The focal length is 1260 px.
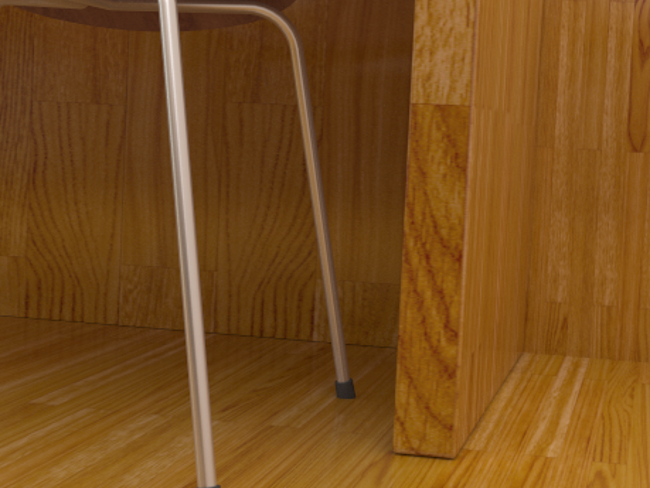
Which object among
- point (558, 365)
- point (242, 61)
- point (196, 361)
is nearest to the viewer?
point (196, 361)

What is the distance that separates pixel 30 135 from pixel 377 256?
0.44 m

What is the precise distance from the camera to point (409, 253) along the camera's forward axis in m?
0.94

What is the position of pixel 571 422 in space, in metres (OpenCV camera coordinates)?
(0.21, 0.16, 1.09)

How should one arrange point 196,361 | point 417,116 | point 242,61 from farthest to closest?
point 242,61 > point 417,116 > point 196,361

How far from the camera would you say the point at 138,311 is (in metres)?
1.49

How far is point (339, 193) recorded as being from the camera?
1.42 m

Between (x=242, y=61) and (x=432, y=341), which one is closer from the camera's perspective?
(x=432, y=341)

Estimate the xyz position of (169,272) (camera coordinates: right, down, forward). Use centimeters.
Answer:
(-18, 3, 148)

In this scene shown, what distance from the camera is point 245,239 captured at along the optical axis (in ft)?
4.77

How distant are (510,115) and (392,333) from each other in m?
0.36

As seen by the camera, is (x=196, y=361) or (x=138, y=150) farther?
(x=138, y=150)

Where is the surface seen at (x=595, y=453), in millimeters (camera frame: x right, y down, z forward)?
(214, 166, 983)

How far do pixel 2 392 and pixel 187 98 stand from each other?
0.46m

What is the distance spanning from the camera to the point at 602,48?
1.37 m

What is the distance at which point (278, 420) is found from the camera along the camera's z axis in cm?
106

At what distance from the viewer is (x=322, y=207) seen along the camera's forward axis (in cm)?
113

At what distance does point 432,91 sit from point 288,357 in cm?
49

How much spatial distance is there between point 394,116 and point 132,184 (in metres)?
0.32

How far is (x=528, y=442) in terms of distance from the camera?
101 cm

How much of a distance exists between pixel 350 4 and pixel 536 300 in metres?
0.39

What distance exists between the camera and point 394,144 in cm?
140

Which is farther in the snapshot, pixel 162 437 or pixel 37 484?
pixel 162 437
